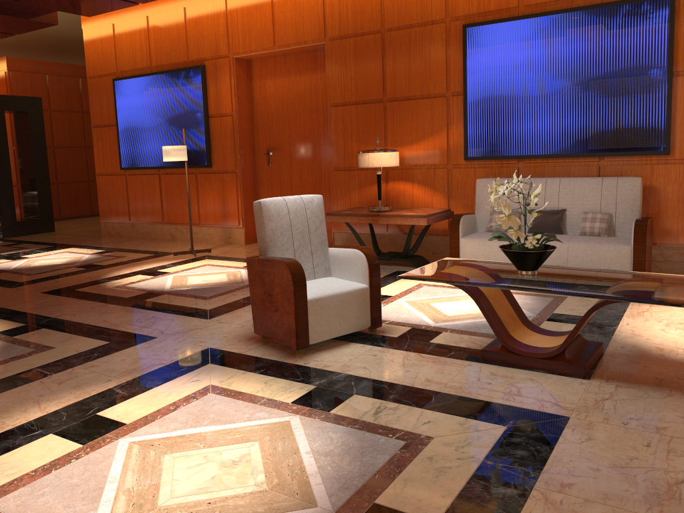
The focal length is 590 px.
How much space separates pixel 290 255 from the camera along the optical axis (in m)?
4.10

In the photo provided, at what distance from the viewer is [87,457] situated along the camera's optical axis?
254cm

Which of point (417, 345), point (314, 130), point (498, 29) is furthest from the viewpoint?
point (314, 130)

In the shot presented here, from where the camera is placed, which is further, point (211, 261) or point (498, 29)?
point (211, 261)

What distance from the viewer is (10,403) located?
315 cm

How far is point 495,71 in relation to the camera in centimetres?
625

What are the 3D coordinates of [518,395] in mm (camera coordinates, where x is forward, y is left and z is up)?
(3011, -895, -826)

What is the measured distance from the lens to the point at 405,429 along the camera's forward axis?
8.81 feet

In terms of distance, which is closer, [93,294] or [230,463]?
[230,463]

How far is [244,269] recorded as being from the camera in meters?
6.69

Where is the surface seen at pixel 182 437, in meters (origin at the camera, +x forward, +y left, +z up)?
(2.69, 0.72, -0.93)

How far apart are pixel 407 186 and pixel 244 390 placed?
427 centimetres

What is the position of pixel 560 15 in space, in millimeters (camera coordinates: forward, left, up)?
(5843, -2153, 2144)

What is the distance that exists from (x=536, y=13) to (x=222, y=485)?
5.42 meters

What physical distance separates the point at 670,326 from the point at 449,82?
362 cm

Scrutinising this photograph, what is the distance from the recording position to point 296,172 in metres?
8.31

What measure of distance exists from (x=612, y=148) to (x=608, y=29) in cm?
113

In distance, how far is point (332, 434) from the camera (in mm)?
2661

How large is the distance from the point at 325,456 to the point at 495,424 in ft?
2.64

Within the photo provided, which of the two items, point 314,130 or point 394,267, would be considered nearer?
point 394,267

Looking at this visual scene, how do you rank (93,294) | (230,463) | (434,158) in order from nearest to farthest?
(230,463) < (93,294) < (434,158)

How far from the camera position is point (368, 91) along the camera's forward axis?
713 centimetres

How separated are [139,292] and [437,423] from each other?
151 inches
